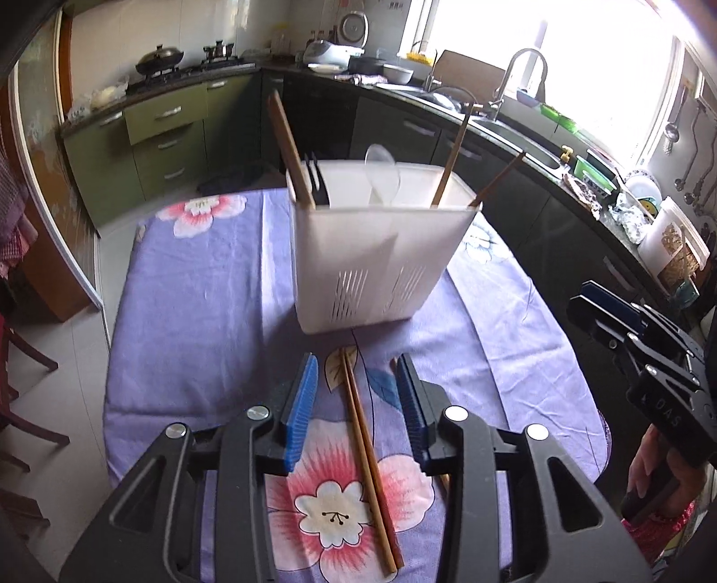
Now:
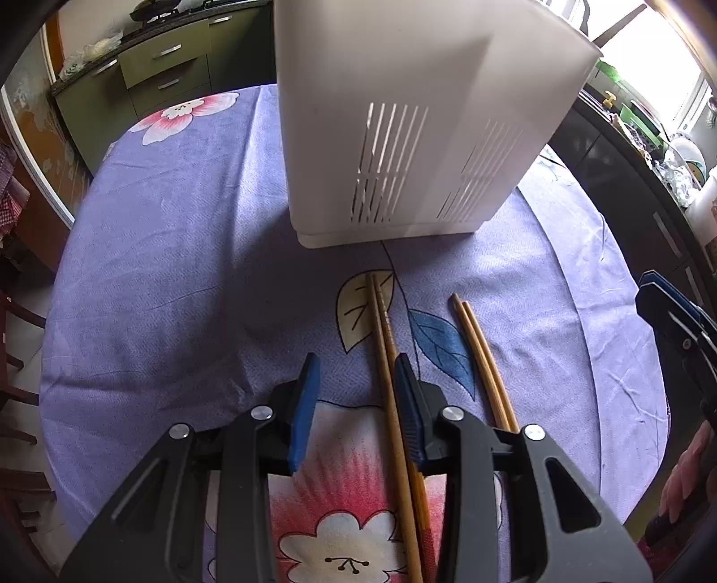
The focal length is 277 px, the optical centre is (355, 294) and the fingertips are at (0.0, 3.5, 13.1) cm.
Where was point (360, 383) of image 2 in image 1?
[338, 408]
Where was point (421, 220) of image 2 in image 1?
[373, 316]
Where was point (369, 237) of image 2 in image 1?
[343, 326]
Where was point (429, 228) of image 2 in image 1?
[380, 318]
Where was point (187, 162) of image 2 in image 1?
[218, 263]
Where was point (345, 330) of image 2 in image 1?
[329, 379]
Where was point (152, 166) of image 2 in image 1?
[189, 260]
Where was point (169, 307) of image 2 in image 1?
[223, 366]
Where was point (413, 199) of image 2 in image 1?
[366, 307]
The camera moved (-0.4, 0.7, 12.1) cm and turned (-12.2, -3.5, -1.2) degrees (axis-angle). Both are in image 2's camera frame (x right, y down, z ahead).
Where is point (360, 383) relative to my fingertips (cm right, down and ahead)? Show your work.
Same point in image 1: (338, 408)
Lens distortion: too large to triangulate
Depth ~ 13.3 cm
Right of the camera ~ 0.2 cm
Down from the camera ~ 4.5 cm
From the fingertips = (right, down, depth) - fingertips = (0.2, 4.5, 13.3) - (0.0, 3.5, 13.1) = (0.2, 1.0, 0.2) cm
Would the fingertips close on that exact spot? maybe
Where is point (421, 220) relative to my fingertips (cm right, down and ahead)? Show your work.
Same point in image 1: (373, 316)
Lens distortion: too large to triangulate
Depth ~ 15.7 cm
Right of the camera ~ 3.9 cm
Down from the camera ~ -4.4 cm
From the fingertips = (right, down, depth) - fingertips = (3.9, -4.4, 15.7) - (0.0, 3.5, 13.1) = (3.9, -7.9, 2.6) cm
Would the fingertips close on that exact spot? no
